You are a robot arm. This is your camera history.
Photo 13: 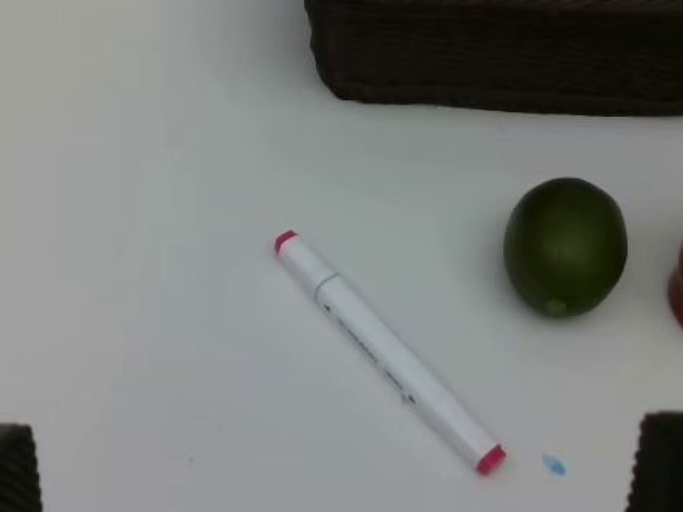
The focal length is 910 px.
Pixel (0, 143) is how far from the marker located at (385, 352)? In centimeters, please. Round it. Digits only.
25
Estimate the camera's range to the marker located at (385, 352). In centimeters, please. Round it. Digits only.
45
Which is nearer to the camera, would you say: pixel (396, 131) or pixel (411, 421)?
pixel (411, 421)
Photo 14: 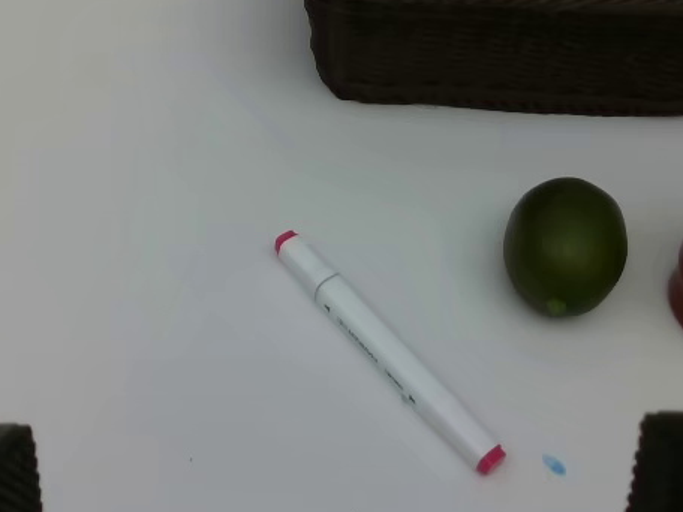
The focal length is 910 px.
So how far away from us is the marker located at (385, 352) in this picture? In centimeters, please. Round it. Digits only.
45
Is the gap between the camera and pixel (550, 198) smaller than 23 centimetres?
No
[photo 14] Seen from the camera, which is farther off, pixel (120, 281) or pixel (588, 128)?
pixel (588, 128)
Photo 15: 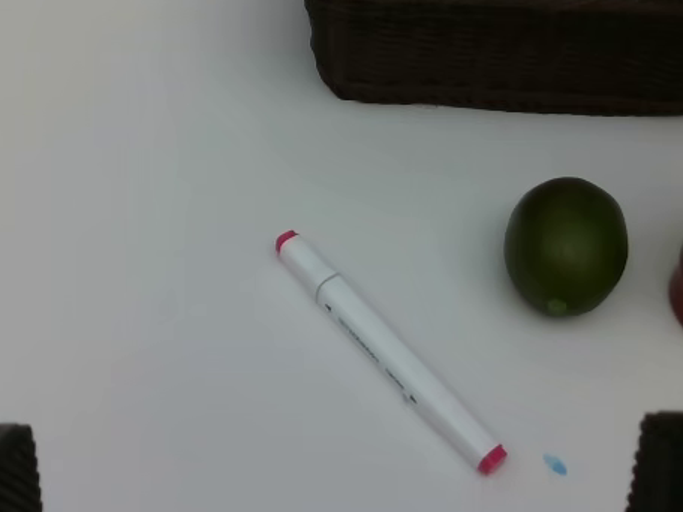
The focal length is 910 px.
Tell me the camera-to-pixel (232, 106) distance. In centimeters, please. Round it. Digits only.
55
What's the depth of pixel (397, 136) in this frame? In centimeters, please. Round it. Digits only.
55
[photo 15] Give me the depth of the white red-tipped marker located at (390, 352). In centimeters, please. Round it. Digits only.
45
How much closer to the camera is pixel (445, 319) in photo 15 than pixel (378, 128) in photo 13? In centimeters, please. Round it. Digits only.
8
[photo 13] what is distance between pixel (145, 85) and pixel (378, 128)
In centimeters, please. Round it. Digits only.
14
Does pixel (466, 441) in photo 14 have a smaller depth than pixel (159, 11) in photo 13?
Yes
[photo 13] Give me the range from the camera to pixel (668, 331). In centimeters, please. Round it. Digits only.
49
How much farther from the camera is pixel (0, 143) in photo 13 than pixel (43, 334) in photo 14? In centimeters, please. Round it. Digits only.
7
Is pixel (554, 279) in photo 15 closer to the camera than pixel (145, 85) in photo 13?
Yes
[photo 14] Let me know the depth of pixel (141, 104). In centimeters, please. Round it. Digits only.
54
